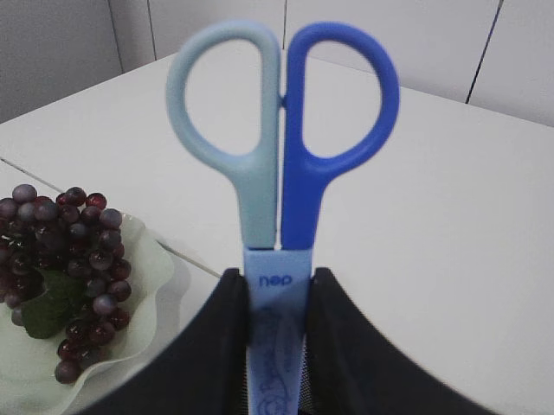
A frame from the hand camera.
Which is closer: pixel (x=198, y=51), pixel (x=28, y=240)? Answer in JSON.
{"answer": "pixel (x=198, y=51)"}
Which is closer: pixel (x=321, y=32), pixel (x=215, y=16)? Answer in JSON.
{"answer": "pixel (x=321, y=32)"}
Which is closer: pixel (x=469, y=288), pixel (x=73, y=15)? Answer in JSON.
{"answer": "pixel (x=469, y=288)"}
